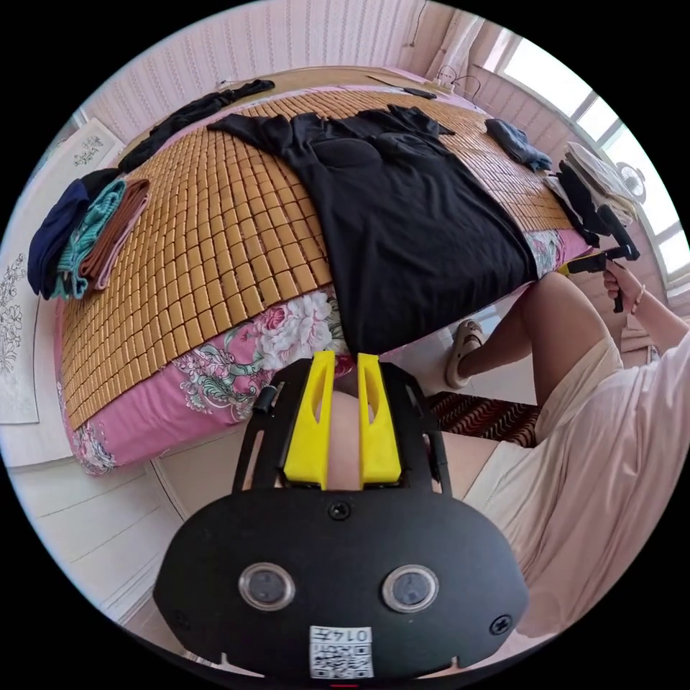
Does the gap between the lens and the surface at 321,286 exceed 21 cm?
yep
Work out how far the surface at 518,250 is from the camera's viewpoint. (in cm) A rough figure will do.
approximately 32 cm
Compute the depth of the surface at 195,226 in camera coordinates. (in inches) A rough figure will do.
approximately 11 in
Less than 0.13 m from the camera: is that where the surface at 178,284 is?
nope
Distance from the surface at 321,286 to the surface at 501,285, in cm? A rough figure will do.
approximately 33 cm
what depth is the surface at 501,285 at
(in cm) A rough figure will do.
approximately 31 cm
